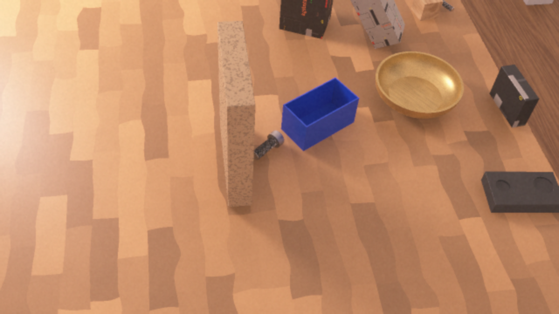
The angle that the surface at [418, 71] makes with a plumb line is 55 degrees.
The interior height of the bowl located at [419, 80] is 0.032 m.
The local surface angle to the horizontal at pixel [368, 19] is 90 degrees.
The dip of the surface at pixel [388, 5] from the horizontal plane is 57 degrees.
